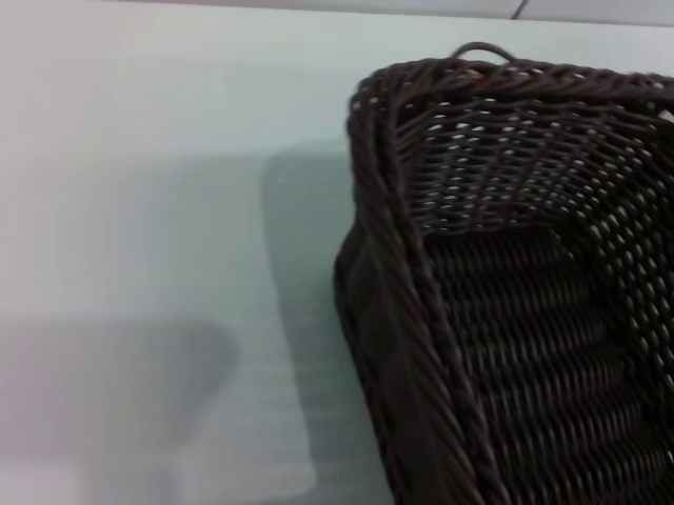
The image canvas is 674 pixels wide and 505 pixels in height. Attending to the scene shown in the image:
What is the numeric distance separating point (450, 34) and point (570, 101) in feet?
0.592

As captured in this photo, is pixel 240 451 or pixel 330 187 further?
pixel 330 187

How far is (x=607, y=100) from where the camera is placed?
0.933ft

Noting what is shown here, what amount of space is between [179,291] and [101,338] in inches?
1.49

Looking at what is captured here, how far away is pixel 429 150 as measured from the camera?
0.273 meters

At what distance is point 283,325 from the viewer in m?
0.290

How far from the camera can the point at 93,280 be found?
0.903 ft

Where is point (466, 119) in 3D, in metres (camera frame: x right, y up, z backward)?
(0.056, 0.056, -0.265)

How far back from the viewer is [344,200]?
337 millimetres

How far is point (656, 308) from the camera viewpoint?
323 millimetres

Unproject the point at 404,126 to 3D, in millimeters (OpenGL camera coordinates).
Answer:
(29, 49, -245)

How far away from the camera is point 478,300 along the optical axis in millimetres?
320

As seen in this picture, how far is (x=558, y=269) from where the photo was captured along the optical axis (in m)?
0.346

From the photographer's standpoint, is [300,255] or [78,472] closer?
[78,472]

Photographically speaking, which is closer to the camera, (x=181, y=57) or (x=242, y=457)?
(x=242, y=457)

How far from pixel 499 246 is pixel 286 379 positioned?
0.139 meters

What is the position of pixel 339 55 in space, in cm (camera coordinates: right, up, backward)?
(0.6, 12.3, -39.4)

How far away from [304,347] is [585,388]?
5.46 inches

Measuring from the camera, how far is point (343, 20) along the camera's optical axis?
41.1 cm

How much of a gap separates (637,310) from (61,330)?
27.4 cm
